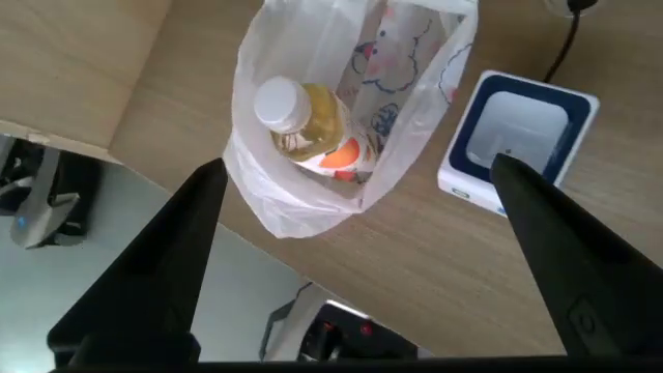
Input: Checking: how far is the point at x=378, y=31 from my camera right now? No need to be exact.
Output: 40cm
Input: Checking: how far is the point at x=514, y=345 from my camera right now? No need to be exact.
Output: 29cm
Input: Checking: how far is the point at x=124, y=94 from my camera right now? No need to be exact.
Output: 58cm
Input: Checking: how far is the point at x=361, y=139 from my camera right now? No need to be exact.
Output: 33cm
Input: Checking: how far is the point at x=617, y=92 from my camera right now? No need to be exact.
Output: 31cm
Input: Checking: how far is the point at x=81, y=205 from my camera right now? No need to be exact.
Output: 161cm
